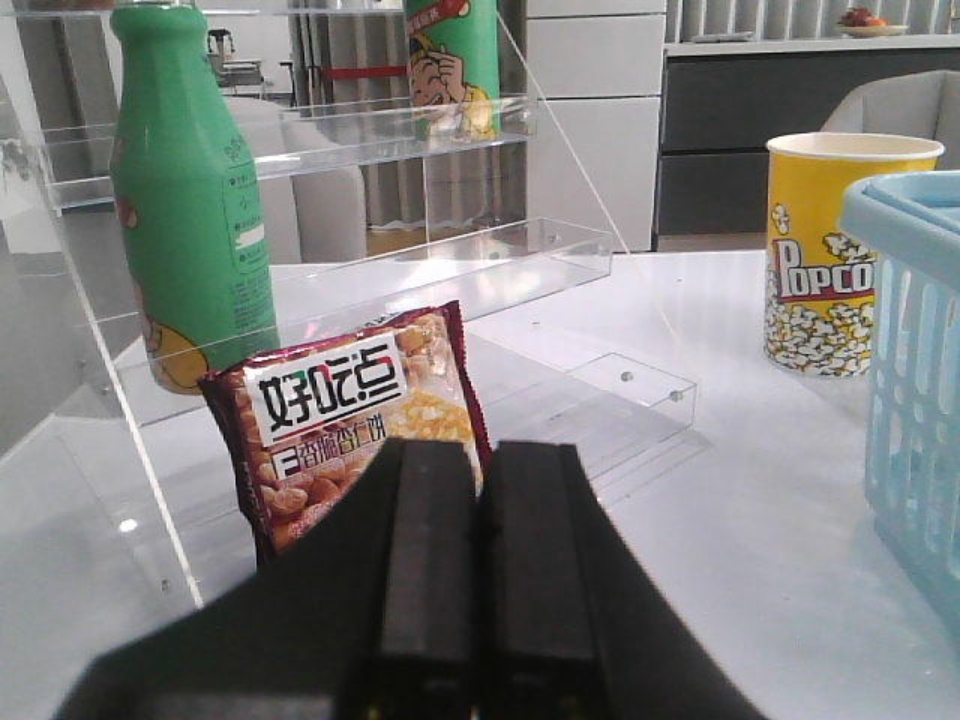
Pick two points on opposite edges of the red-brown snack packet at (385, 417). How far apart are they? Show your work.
True size ≈ 13.4 cm
Opposite edges: (234, 466), (471, 390)
Size in the image = √((471 - 234)² + (466 - 390)²) = 249 px
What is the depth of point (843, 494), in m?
0.442
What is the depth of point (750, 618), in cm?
35.3
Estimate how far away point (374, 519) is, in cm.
9.0
